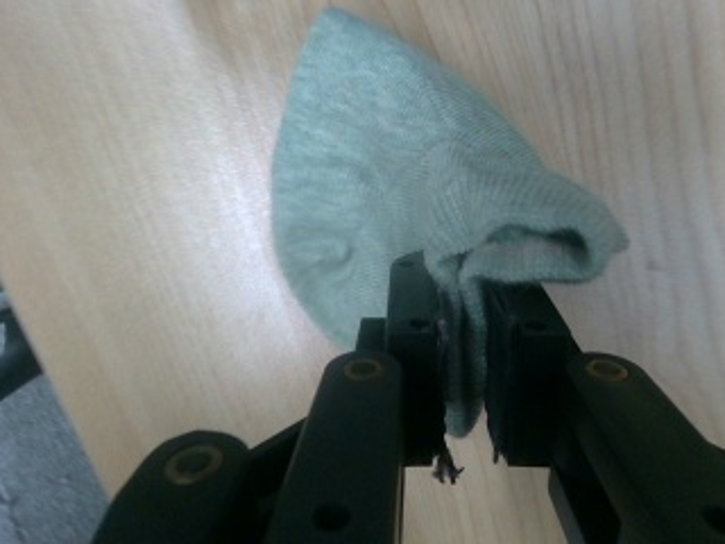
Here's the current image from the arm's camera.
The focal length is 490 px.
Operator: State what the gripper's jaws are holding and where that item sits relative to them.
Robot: A pale green sock, pinched between the jaws
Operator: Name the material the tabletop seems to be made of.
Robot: Light-coloured wood
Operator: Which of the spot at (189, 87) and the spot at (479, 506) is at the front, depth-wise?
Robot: Depth-wise, of the spot at (189, 87) and the spot at (479, 506), the nearer is the spot at (189, 87).
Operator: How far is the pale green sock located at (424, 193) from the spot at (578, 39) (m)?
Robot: The 3D distance between the pale green sock located at (424, 193) and the spot at (578, 39) comes to 0.072 m.
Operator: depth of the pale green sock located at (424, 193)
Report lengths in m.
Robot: The camera is separated from the pale green sock located at (424, 193) by 0.097 m.
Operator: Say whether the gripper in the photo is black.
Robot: Yes, the gripper is black.
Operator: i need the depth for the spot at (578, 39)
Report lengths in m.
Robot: Looking through the camera, the spot at (578, 39) is about 0.127 m away.
